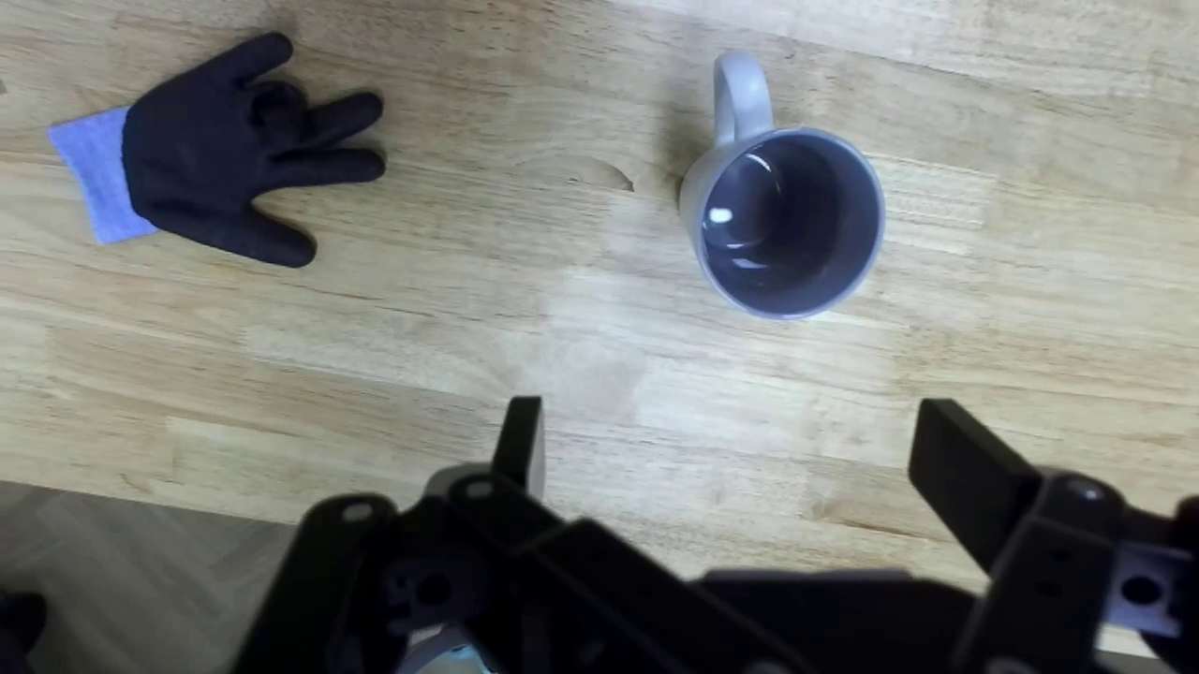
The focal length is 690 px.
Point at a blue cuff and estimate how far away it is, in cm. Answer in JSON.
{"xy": [105, 175], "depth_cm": 41.2}
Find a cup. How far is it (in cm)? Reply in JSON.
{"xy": [791, 226], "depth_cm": 40.4}
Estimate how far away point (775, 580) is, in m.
0.096
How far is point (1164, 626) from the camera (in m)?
0.113
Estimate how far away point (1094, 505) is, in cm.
11.1
